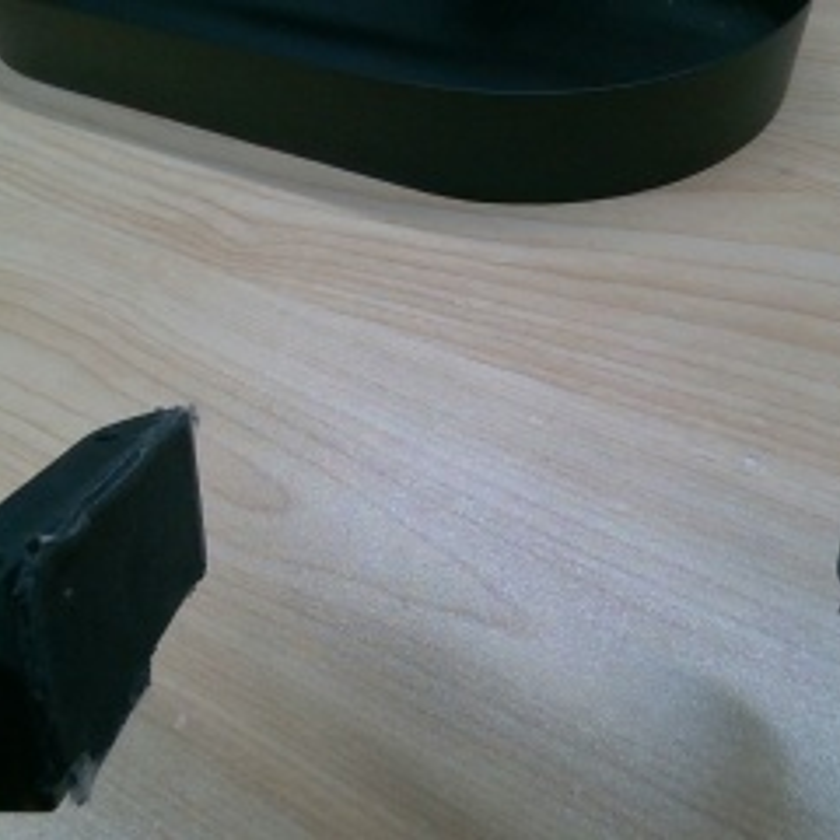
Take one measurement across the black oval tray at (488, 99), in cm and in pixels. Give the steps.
Real span ~ 19.6 cm
Edge pixels: (110, 101), (778, 101)
Span in the image = 778 - 110 = 668 px
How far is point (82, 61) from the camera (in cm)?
23.1
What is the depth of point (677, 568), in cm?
12.9
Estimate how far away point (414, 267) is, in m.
0.18
